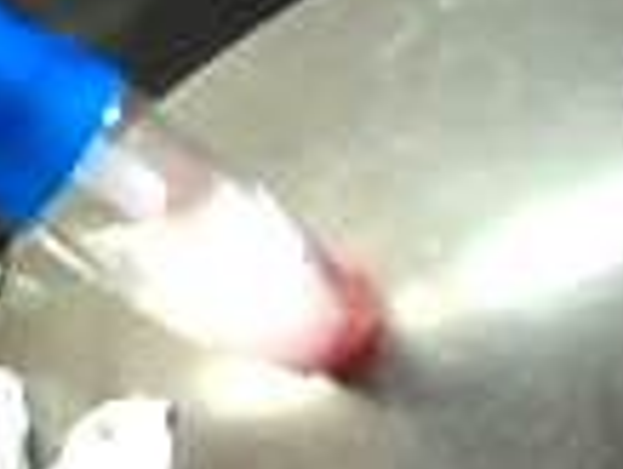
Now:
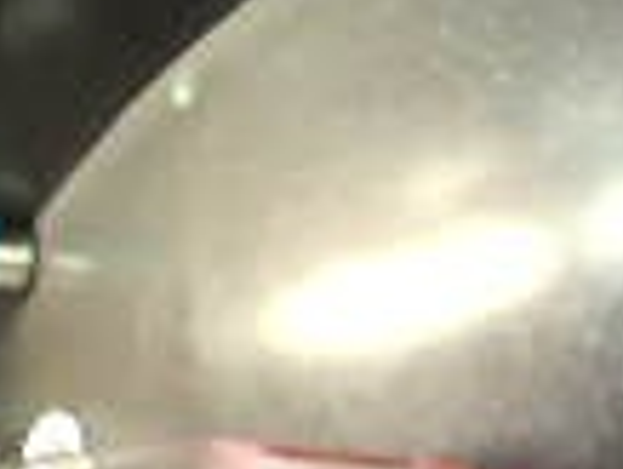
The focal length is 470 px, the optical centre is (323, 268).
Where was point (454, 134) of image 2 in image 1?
[264, 147]
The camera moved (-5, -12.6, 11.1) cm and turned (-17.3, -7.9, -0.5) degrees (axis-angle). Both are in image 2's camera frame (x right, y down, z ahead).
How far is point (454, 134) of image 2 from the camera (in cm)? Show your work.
In image 1: (264, 147)
Lens distortion: too large to triangulate
Estimated depth ≈ 17.6 cm
